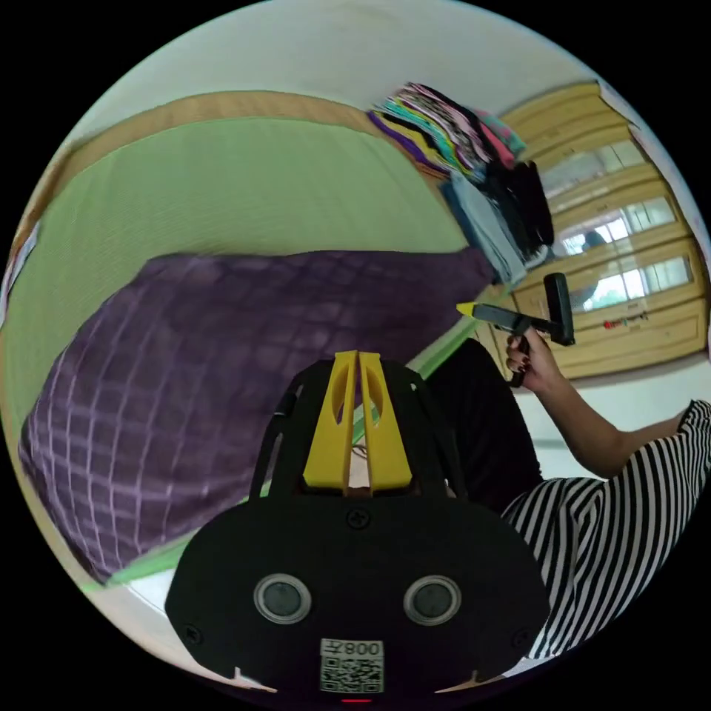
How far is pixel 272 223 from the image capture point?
0.232m

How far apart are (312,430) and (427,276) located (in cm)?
36.2

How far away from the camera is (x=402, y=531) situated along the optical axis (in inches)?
1.70

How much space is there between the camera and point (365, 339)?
0.253 metres

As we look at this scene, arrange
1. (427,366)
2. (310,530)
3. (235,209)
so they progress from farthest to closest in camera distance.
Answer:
(427,366) > (235,209) > (310,530)

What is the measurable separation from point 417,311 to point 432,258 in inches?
6.01

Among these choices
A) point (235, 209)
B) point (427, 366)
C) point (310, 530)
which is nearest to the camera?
point (310, 530)

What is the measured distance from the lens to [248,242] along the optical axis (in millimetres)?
213

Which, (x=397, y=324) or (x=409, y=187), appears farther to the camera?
(x=409, y=187)

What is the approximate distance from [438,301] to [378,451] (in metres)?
0.346

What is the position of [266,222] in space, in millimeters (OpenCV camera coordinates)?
(-126, -188, 228)

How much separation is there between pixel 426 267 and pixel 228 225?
0.336m

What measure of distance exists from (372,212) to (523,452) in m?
0.510

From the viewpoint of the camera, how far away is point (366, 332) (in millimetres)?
256

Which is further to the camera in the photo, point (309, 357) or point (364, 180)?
point (364, 180)

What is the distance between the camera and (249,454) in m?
0.171

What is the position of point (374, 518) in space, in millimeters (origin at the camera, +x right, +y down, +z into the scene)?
(4, 42, 47)

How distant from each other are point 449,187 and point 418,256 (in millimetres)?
431

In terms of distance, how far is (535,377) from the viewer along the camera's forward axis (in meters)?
0.271

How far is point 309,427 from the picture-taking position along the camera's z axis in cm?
7.8

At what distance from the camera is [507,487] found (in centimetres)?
23.7

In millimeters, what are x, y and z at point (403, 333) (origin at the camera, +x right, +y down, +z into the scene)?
(61, -41, 295)

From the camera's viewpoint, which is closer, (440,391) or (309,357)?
(309,357)
